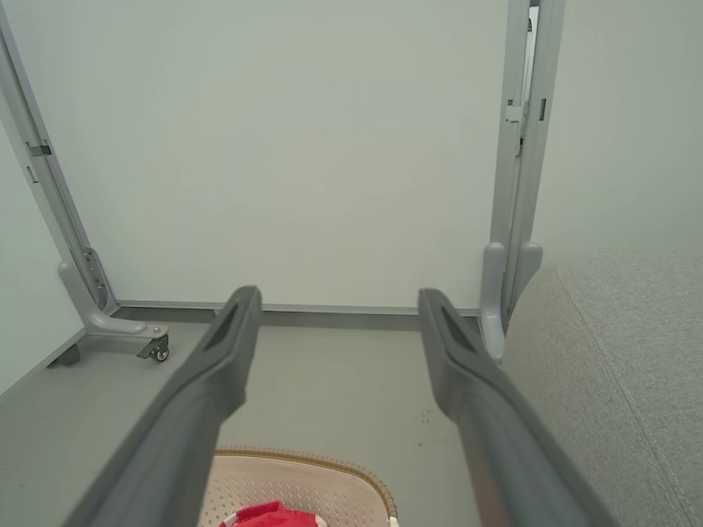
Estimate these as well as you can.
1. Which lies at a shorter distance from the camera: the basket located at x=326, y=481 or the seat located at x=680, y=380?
the seat
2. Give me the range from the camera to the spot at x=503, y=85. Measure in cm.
68.1 cm
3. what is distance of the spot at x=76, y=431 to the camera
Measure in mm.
730 mm
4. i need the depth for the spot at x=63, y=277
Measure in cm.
83.7 cm
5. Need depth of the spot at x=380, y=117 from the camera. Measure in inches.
28.7 in
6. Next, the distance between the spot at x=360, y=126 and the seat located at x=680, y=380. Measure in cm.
59.8 cm
